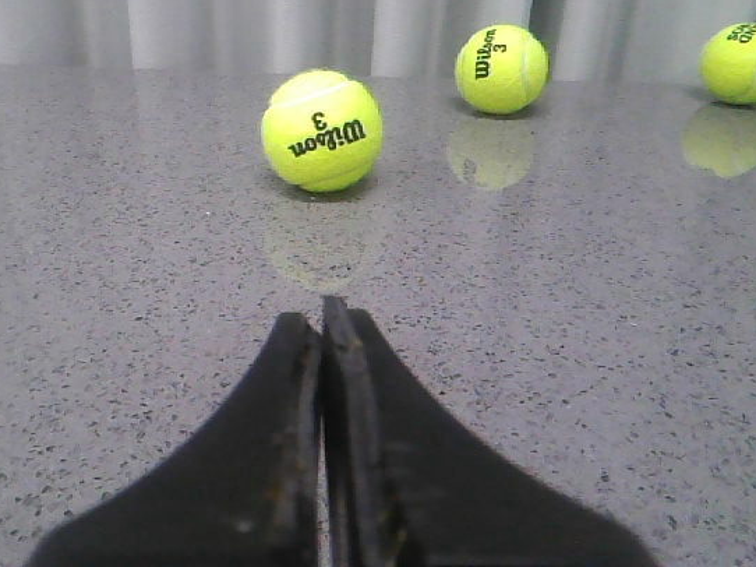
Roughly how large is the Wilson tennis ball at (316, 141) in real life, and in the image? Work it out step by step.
True size ≈ 6.5 cm
Opposite edges: (298, 186), (345, 76)
Apparent size = sqrt((345 - 298)^2 + (186 - 76)^2) = 120 px
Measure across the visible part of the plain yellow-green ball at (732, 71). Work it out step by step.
True size ≈ 6.2 cm
Opposite edges: (732, 25), (732, 102)
Apparent size = 102 - 25 = 77 px
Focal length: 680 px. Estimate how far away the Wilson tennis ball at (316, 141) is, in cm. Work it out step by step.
Depth = focal length * true size / apparent size = 680 * 6.5 / 120 = 36.8 cm
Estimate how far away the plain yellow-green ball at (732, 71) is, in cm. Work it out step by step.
Depth = focal length * true size / apparent size = 680 * 6.2 / 77 = 54.8 cm
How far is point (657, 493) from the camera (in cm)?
19.8
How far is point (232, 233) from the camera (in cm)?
34.4
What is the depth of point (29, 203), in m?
0.373
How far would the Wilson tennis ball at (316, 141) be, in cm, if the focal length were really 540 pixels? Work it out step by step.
Depth = focal length * true size / apparent size = 540 * 6.5 / 120 = 29.2 cm
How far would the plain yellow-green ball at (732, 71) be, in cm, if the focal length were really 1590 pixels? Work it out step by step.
Depth = focal length * true size / apparent size = 1590 * 6.2 / 77 = 128.0 cm
